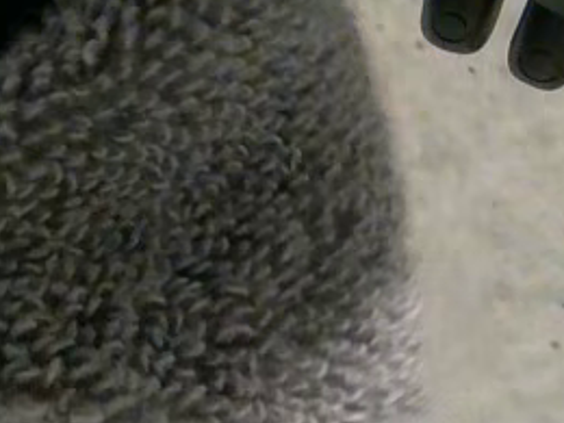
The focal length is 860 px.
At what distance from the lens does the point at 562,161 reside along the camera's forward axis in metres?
0.588

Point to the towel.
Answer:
[109,261]

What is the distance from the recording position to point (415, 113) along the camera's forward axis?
2.009 feet

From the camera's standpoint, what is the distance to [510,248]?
59.1 centimetres

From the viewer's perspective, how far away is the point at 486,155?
0.600 m

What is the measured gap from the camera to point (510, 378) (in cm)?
58.6

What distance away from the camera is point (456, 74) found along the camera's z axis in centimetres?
60.8

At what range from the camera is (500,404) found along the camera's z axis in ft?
1.923

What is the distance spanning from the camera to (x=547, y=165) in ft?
1.936
